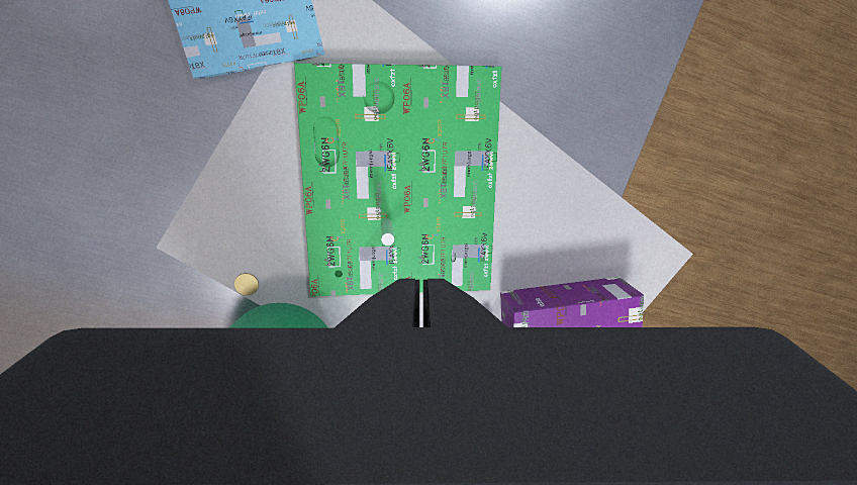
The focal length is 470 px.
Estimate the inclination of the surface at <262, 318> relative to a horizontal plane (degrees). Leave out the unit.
83
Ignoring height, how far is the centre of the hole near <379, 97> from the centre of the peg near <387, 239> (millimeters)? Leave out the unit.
100
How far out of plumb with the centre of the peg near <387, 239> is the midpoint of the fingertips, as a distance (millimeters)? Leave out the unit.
39
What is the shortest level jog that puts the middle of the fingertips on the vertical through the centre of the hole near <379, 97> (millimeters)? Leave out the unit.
62
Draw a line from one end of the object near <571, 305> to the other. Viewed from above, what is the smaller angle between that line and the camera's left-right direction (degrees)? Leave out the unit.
5
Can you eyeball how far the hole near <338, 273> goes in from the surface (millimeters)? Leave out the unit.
6
